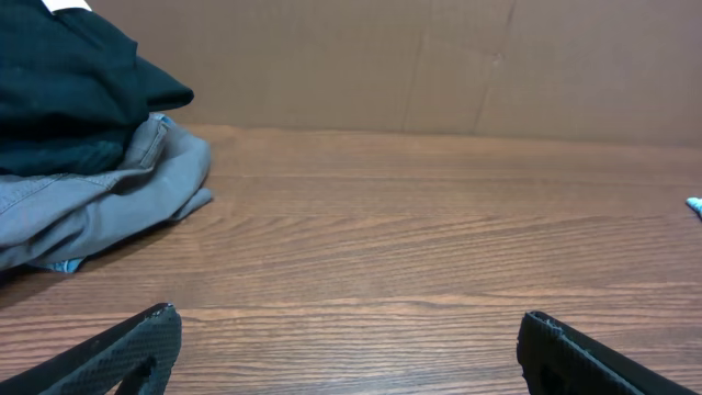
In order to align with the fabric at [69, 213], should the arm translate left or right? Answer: left
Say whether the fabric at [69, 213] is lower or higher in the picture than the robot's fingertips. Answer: higher
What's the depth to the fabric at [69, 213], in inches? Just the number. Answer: 11
